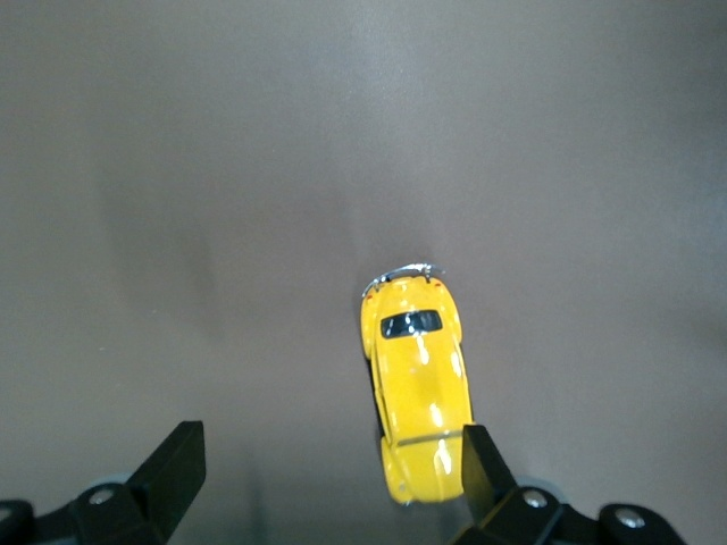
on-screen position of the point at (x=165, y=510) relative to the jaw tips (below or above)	below
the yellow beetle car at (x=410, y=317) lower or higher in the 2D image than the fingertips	higher
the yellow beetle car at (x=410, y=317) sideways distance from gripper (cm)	right by 3.1
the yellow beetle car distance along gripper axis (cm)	3.3
